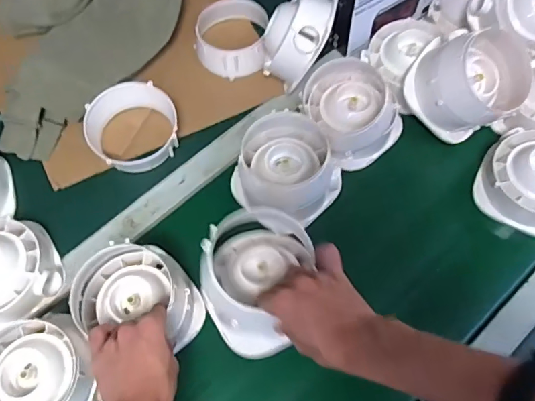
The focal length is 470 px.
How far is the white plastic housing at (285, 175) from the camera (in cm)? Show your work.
Edges: (240, 148), (341, 183)
Real span ≈ 14.9 cm
Span in the image = √((341 − 240)² + (183 − 148)²) = 107 px
Distance from the camera = focal length × real span ÷ span in the image = 470 × 14.9 ÷ 107 = 65.4 cm
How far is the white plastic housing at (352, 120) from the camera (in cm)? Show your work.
Edges: (324, 64), (381, 155)
Real span ≈ 16.0 cm
Span in the image = √((381 − 324)² + (155 − 64)²) = 107 px
Distance from the camera = focal length × real span ÷ span in the image = 470 × 16.0 ÷ 107 = 70.3 cm
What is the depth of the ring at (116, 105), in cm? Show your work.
Edges: (82, 126), (178, 127)
Real span ≈ 14.0 cm
Span in the image = √((178 − 82)² + (127 − 126)²) = 96 px
Distance from the camera = focal length × real span ÷ span in the image = 470 × 14.0 ÷ 96 = 68.5 cm
